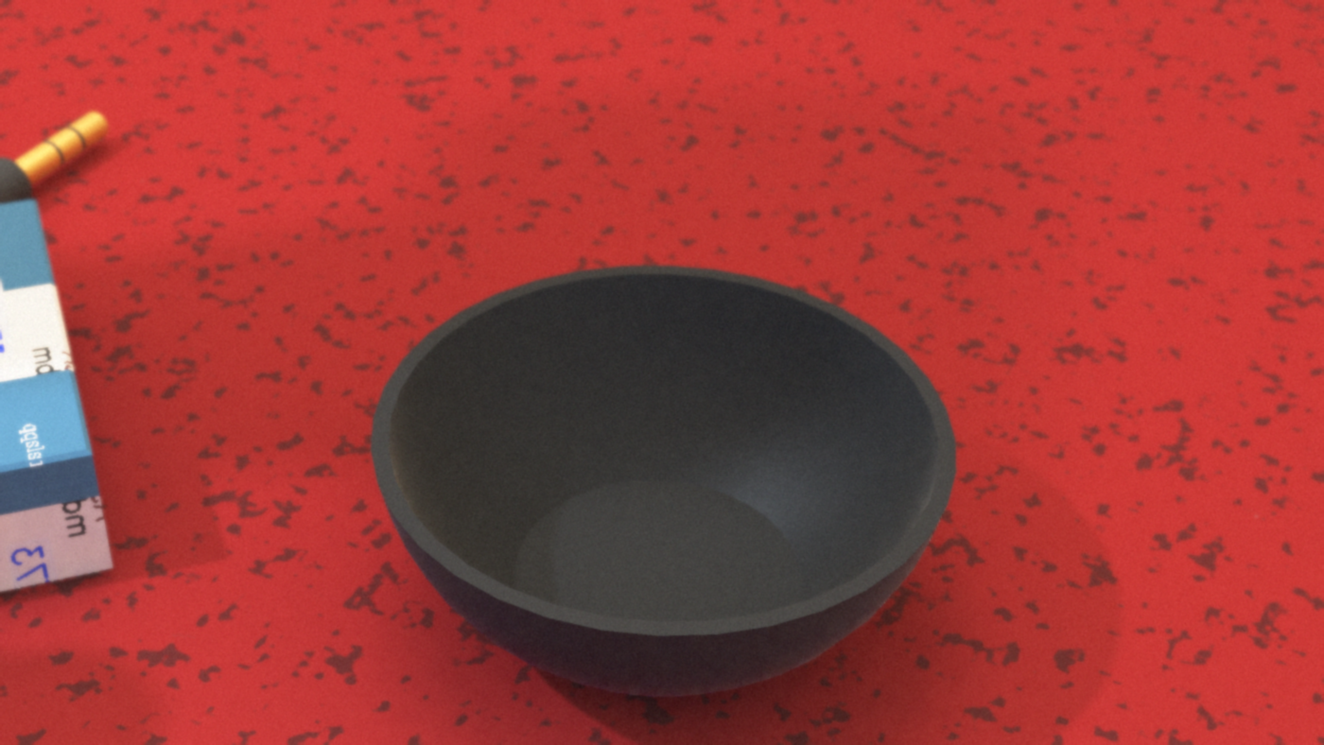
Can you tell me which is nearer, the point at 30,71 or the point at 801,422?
the point at 801,422

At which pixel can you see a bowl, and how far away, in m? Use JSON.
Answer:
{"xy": [662, 474], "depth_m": 0.377}

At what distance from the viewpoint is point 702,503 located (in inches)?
14.64

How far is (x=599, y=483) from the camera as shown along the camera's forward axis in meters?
0.375

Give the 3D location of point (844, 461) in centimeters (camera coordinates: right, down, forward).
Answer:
(3.4, 1.6, 36.3)

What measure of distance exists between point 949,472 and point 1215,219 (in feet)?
0.547

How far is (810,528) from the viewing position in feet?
1.190

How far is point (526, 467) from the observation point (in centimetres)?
36.9

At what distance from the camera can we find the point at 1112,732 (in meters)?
0.335

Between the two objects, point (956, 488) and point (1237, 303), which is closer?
point (956, 488)

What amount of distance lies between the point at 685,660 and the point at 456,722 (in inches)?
1.97

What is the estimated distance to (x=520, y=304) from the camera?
36.6cm

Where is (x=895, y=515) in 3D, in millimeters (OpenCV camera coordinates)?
(41, 25, 345)

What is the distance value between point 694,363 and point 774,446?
0.022 m

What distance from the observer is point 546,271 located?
0.438 m

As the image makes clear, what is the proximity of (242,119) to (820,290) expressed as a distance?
15.3 cm

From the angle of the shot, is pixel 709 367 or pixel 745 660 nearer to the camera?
pixel 745 660

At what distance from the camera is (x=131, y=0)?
53.4 centimetres
